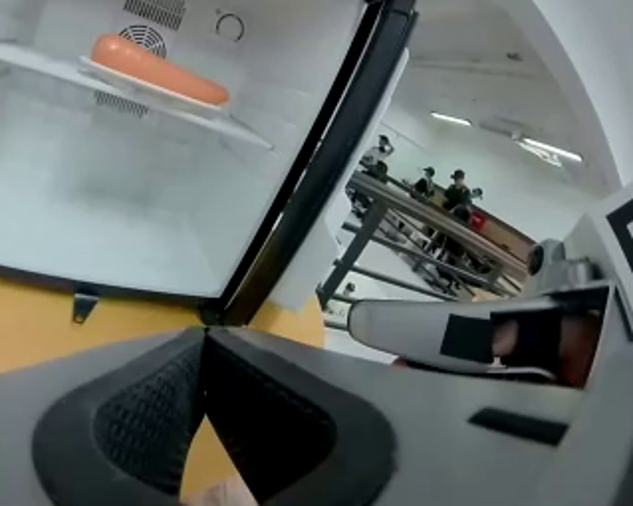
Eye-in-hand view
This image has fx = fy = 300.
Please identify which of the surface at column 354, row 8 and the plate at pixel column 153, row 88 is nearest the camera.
Going with the plate at pixel column 153, row 88.
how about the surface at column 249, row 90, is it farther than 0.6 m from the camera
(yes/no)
No.
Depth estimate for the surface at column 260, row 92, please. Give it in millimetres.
Estimated at 387 mm.
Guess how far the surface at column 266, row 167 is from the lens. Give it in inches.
Depth: 14.3 in.
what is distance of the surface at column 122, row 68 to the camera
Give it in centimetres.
Maybe 21.0 cm.
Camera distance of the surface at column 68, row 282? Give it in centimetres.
27.2 cm from the camera.
